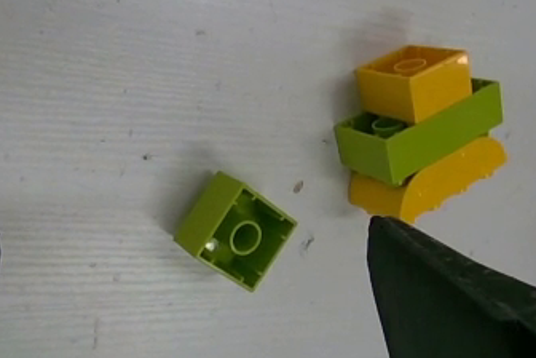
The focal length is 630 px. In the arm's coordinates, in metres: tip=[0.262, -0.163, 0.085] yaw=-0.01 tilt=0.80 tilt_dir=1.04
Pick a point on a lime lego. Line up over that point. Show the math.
Lime lego: pixel (235, 229)
Spot straight below the gripper: (85, 168)
Error right in the image ≈ 0.047 m
Error up in the image ≈ -0.024 m
Image right, in the arm's axes = (cos(yaw), sin(yaw)) = (cos(-0.01), sin(-0.01)) = (1.000, -0.010)
Image up, in the arm's axes = (-sin(yaw), cos(yaw)) = (0.010, 1.000)
Move = error right * image right + error up * image up = 0.047 * (1.000, -0.010) + (-0.024) * (0.010, 1.000) = (0.047, -0.024) m
Goal = tip + move = (0.262, -0.163) + (0.047, -0.024) = (0.309, -0.187) m
Length of the move = sqrt(0.047^2 + (-0.024)^2) = 0.053 m
Lined up to begin with (within 0.02 m)? 0.053 >= 0.02, so no
